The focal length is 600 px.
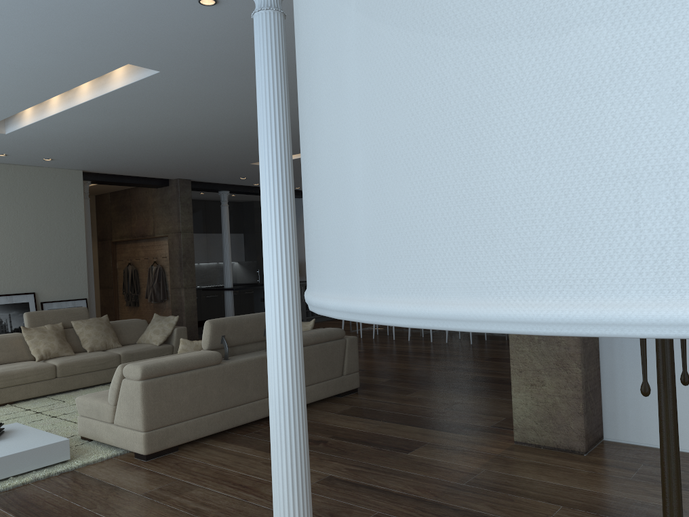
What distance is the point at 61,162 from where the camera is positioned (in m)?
8.69

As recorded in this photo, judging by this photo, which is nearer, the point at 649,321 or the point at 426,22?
the point at 649,321

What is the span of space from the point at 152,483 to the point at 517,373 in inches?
103

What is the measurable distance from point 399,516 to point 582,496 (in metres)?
1.05

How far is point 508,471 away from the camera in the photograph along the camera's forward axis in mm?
3845

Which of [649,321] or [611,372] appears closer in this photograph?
[649,321]

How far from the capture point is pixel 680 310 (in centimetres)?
28

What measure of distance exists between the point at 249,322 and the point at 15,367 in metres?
3.09

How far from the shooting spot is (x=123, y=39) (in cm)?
417

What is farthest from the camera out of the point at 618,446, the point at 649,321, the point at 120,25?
the point at 618,446

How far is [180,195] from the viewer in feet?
35.5

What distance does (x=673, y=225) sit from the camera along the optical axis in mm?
281

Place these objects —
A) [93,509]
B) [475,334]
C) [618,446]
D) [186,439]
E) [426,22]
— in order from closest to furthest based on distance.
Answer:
[426,22], [93,509], [618,446], [186,439], [475,334]

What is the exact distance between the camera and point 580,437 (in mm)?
4079

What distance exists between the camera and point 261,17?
2859mm

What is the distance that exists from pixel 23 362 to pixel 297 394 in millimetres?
5381

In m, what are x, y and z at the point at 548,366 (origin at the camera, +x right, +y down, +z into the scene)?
(1.42, 0.75, 4.21)

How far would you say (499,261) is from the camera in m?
0.33

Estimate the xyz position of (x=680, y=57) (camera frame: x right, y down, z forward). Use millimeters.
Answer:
(155, -93, 277)

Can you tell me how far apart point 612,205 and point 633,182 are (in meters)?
0.01

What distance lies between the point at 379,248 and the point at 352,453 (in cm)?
419

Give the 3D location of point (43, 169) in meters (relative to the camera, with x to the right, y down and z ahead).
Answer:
(-4.49, -1.32, 8.97)

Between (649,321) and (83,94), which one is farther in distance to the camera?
(83,94)
